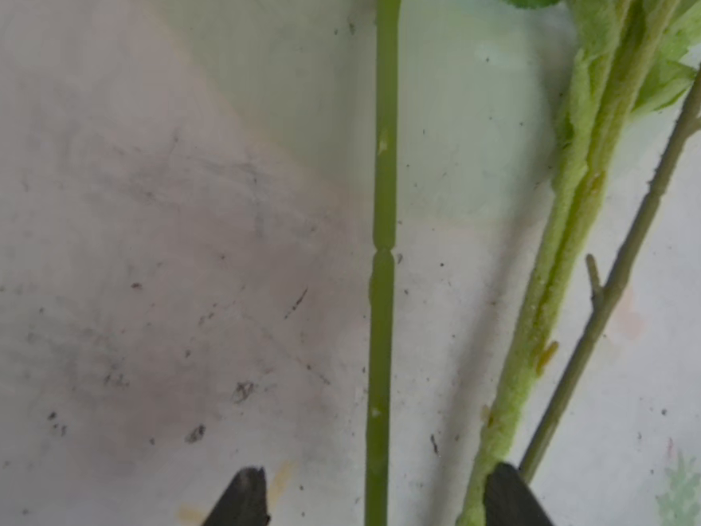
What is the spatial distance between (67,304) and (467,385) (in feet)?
0.306

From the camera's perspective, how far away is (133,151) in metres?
0.106

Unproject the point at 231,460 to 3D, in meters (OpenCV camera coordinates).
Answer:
(-0.025, 0.038, 0.120)

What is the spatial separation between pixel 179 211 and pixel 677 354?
158mm

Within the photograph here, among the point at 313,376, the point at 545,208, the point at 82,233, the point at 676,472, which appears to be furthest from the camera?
the point at 676,472

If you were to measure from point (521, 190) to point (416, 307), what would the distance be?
0.139 ft

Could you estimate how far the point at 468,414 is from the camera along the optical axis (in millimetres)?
142

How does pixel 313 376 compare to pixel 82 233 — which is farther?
pixel 313 376

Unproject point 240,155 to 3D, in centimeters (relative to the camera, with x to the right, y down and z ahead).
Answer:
(-2.3, -2.2, 11.3)

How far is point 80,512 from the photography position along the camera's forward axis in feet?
0.360

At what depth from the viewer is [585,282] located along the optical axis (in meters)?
0.154

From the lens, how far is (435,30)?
127 millimetres

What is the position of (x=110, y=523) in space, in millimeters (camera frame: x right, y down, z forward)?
(-46, 46, 112)

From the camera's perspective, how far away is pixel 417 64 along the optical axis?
127 millimetres

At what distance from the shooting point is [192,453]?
0.382ft

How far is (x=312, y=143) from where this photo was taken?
119 millimetres

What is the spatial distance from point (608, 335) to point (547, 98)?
0.225 ft

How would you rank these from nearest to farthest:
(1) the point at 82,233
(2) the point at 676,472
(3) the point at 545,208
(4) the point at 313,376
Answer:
1. (1) the point at 82,233
2. (4) the point at 313,376
3. (3) the point at 545,208
4. (2) the point at 676,472

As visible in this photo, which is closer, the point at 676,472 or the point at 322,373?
the point at 322,373

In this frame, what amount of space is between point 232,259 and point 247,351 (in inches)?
0.73

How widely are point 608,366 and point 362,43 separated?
114mm

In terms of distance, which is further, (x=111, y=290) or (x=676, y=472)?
(x=676, y=472)

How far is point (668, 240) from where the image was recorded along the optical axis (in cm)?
16.7
